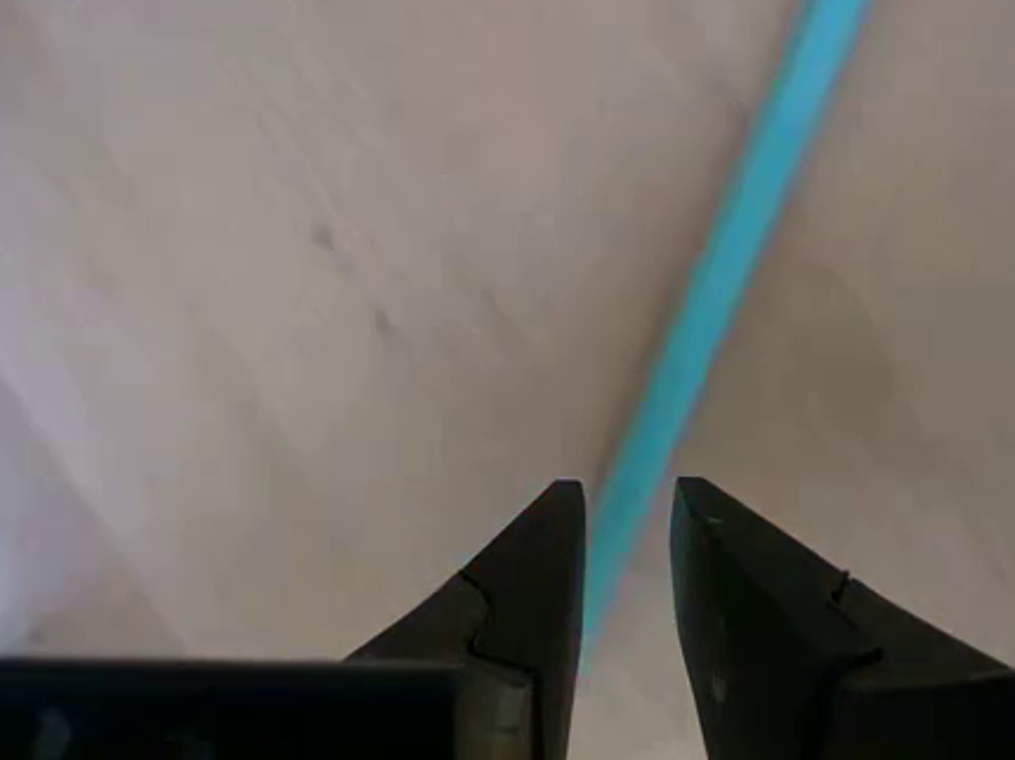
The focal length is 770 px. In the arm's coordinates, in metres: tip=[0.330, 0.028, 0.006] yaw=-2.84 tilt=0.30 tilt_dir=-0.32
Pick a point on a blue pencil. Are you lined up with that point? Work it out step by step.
Blue pencil: at (829, 17)
Going straight down, the gripper lands at: (646, 484)
Gap right in the picture ~ 0.024 m
Gap up in the picture ~ 0.068 m
Picture right, in the arm's axes = (cos(yaw), sin(yaw)) = (cos(-2.84), sin(-2.84)) = (-0.955, -0.297)
Picture up, in the arm's axes = (-sin(yaw), cos(yaw)) = (0.297, -0.955)
Move = gap right * picture right + gap up * picture up = 0.024 * (-0.955, -0.297) + 0.068 * (0.297, -0.955) = (-0.003, -0.072) m
New position = tip + move = (0.330, 0.028) + (-0.003, -0.072) = (0.327, -0.044) m
Length of the move = sqrt((-0.003)**2 + (-0.072)**2) = 0.072 m
Lined up (within 0.02 m)? 0.072 >= 0.02, so no
